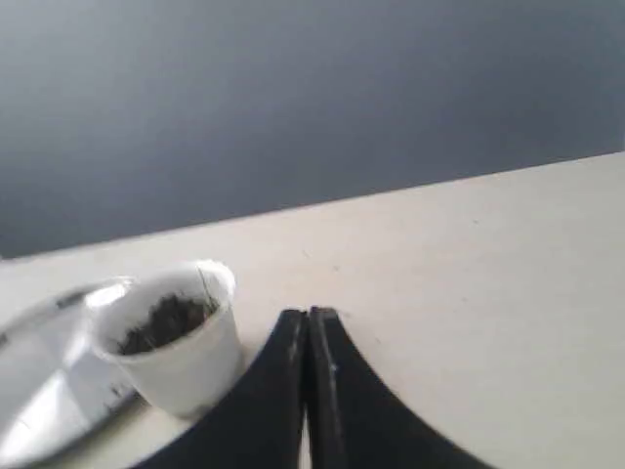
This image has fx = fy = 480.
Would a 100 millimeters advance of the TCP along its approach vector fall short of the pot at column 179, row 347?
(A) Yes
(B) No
A
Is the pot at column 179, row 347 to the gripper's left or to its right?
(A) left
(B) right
A
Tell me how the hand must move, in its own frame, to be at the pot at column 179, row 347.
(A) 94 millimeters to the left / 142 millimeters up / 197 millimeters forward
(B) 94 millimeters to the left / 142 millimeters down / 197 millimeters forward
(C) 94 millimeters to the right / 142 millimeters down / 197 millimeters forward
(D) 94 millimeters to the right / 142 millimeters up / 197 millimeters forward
B
